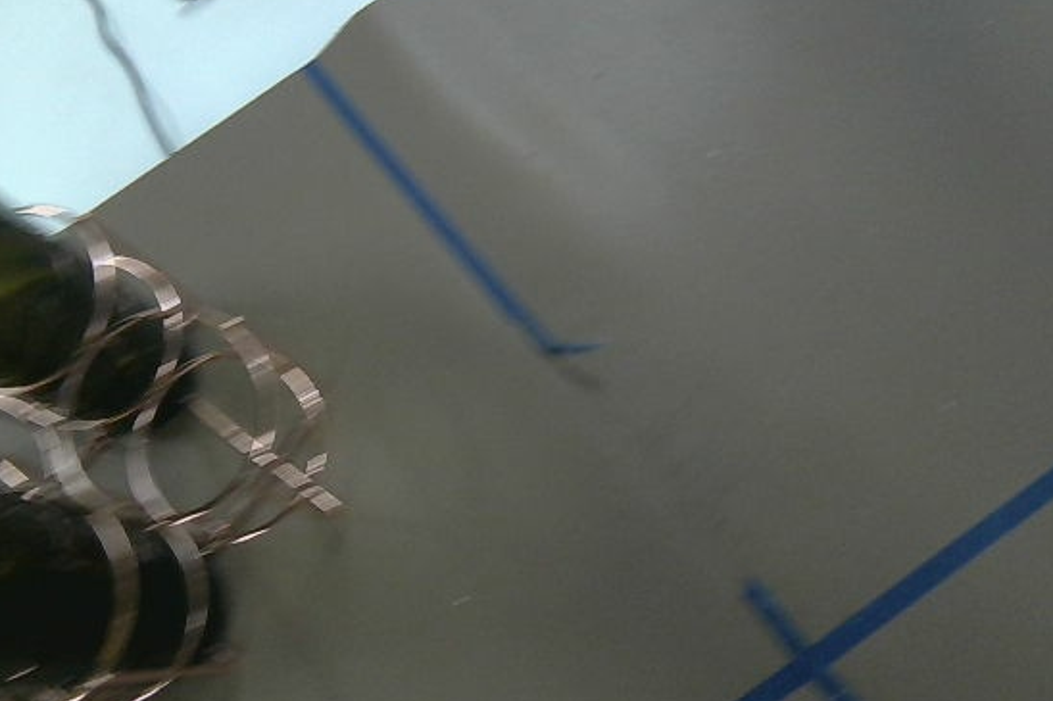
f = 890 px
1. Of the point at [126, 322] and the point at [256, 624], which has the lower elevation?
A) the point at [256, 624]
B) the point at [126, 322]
A
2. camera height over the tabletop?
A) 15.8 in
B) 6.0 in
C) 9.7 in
A
